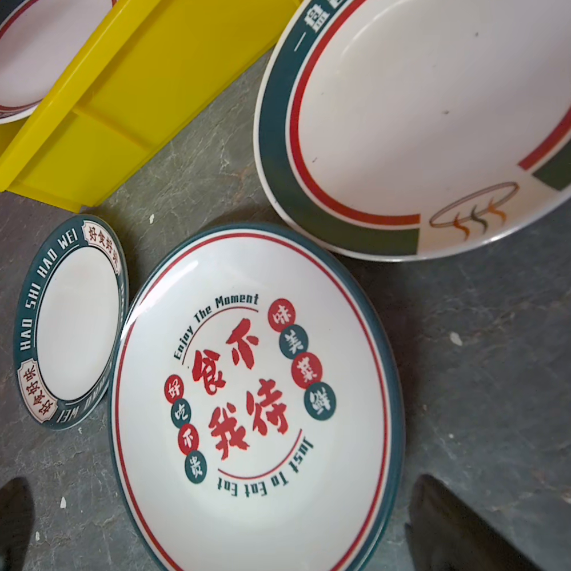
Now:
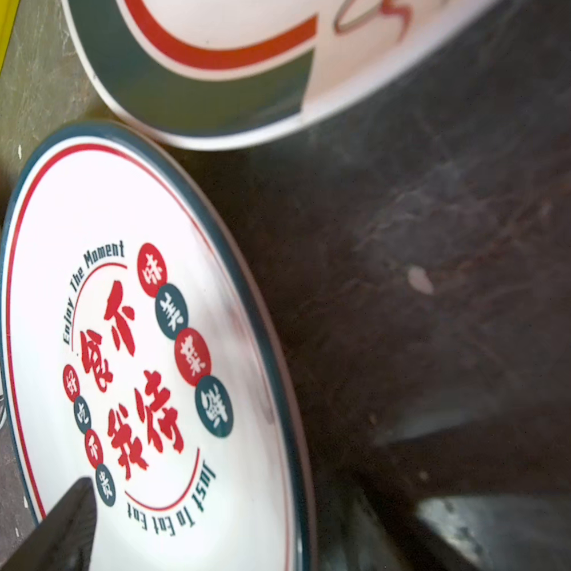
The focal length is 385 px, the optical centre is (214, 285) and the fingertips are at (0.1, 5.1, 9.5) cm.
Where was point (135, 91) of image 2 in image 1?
[301, 215]
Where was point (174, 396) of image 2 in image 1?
[285, 395]
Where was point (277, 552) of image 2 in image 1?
[365, 493]
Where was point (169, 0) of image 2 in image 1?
[326, 176]
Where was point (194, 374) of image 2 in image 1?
[306, 381]
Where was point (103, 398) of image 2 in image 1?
[210, 399]
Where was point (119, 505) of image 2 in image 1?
[208, 481]
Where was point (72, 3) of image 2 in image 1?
[263, 158]
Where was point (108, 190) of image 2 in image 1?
[267, 263]
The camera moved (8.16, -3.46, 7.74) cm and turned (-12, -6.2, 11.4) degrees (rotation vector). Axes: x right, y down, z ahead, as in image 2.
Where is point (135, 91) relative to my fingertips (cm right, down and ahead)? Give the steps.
Same point in image 1: (301, 215)
Lens distortion: small
With the camera's turn undone = (301, 215) rotated by (12, 6.2, -11.4) degrees = (328, 102)
Parallax in x = 328 - 135 = 193 px
Pixels from centre = 328 - 214 = 114 px
Depth = (focal length * move right - pixels from centre * move ahead) / parallax = (385 * 8.16 - 114 * 7.74) / 193 = (3141.6 - 882.36) / 193 = 2259.24 / 193 = 11.7 cm
Right of the camera ≈ -2.4 cm
Down from the camera ≈ -5.5 cm
Offset = (right, down, depth) - fingertips = (-2.4, -5.5, 11.7) - (0.1, 5.1, 9.5) = (-2.5, -10.6, 2.2) cm
Between the fingers? no
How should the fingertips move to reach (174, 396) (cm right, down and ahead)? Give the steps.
Same point in image 1: (285, 395)
Lens distortion: small
With the camera's turn undone = (285, 395) rotated by (12, 6.2, -11.4) degrees = (338, 294)
Parallax in x = 338 - 174 = 164 px
Pixels from centre = 338 - 214 = 124 px
Depth = (focal length * move right - pixels from centre * move ahead) / parallax = (385 * 8.16 - 124 * 7.74) / 164 = (3141.6 - 959.76) / 164 = 2181.84 / 164 = 13.3 cm
Right of the camera ≈ -1.4 cm
Down from the camera ≈ 3.6 cm
Offset = (right, down, depth) - fingertips = (-1.4, 3.6, 13.3) - (0.1, 5.1, 9.5) = (-1.5, -1.5, 3.8) cm
Between the fingers? no
